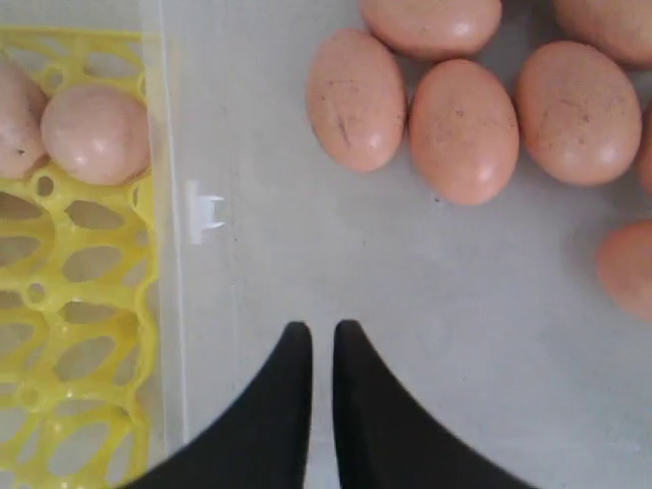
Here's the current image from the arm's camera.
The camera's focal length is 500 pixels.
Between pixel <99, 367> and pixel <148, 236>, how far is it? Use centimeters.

7.0 centimeters

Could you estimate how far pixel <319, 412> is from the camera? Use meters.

0.254 meters

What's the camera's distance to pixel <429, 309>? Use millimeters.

243 millimeters

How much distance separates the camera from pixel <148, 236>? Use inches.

9.2 inches

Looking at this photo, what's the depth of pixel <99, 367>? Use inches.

9.7 inches

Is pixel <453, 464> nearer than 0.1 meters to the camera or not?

yes

